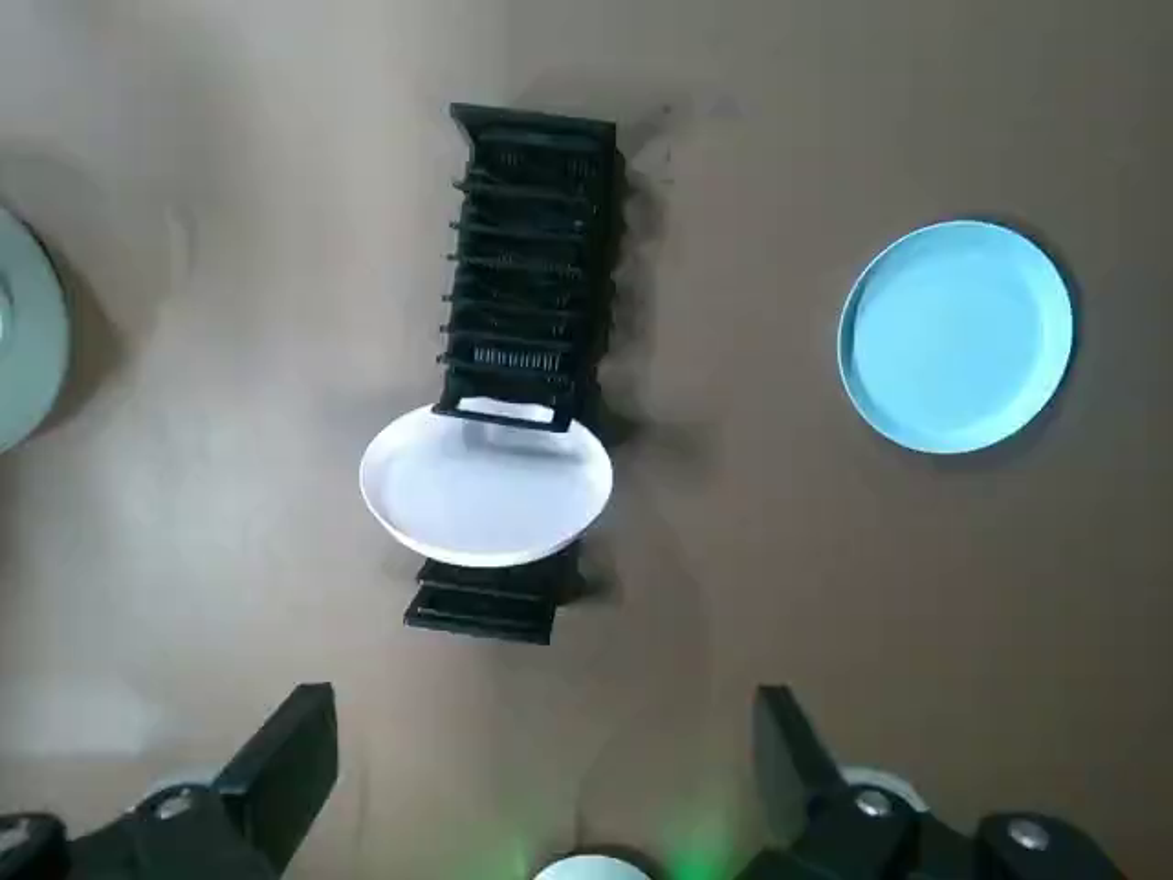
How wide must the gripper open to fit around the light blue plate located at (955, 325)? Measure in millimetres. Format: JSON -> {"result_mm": 186}
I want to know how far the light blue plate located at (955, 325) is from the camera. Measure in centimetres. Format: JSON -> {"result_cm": 58.0}
